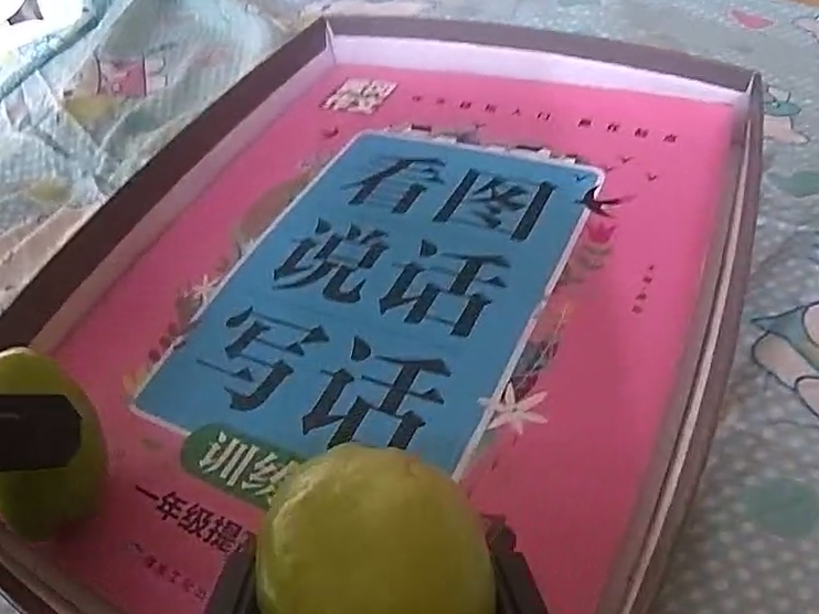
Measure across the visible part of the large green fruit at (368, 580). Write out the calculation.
Physical size ≈ 3.7 cm
Opposite edges: (258, 600), (490, 559)
Size in pixels = √((490 − 258)² + (600 − 559)²) = 236 px
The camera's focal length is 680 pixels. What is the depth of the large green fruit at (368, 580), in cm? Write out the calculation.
Depth = focal length × physical size ÷ size in pixels = 680 × 3.7 ÷ 236 = 10.7 cm
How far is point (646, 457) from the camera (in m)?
0.176
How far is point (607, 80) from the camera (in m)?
0.273
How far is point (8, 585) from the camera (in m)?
0.159
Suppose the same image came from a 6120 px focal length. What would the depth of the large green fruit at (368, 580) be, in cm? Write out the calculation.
Depth = focal length × physical size ÷ size in pixels = 6120 × 3.7 ÷ 236 = 95.9 cm
